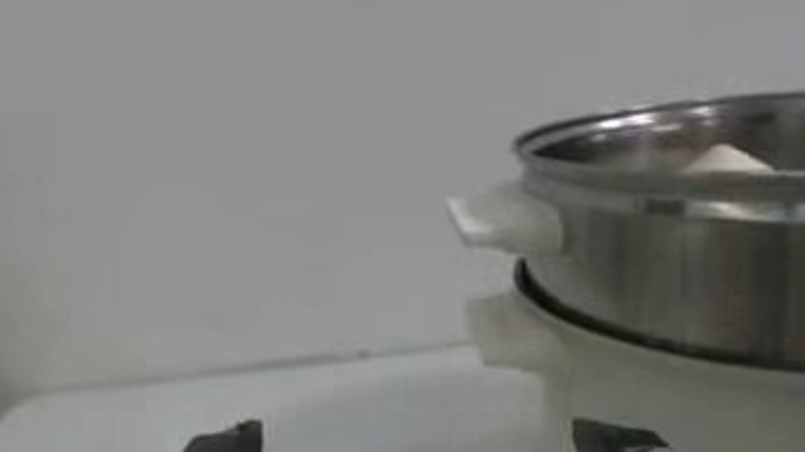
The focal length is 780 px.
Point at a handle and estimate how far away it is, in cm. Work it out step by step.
Location: (504, 220)
Edge pixels: (453, 220), (561, 220)
Apparent size = 561 - 453 = 108 px
Actual size ≈ 5.2 cm
Distance from the camera = focal length · actual size / apparent size = 780 · 5.2 / 108 = 37.6 cm
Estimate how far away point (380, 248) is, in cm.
69.7
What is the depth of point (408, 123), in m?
0.670
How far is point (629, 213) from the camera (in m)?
0.303
